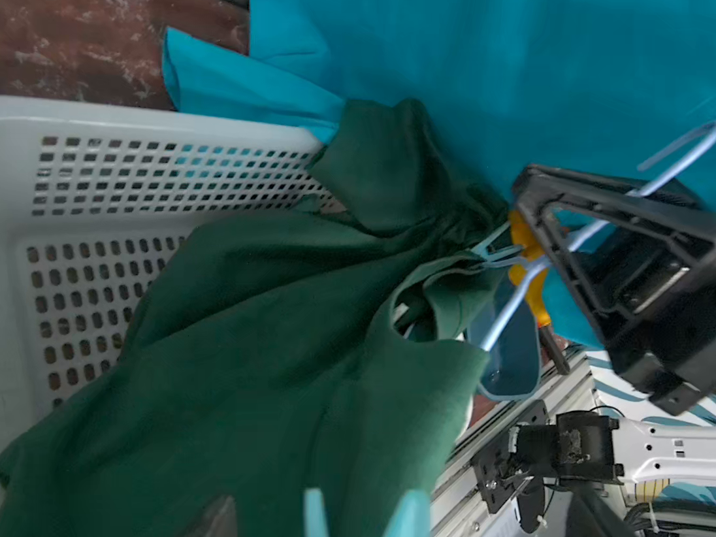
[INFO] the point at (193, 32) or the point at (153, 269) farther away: the point at (193, 32)
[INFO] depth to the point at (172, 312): 31.3 cm
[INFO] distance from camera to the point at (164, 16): 41.3 cm
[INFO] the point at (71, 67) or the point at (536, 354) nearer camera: the point at (71, 67)
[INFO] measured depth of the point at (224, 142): 31.3 cm
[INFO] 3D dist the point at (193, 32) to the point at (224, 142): 18.3 cm
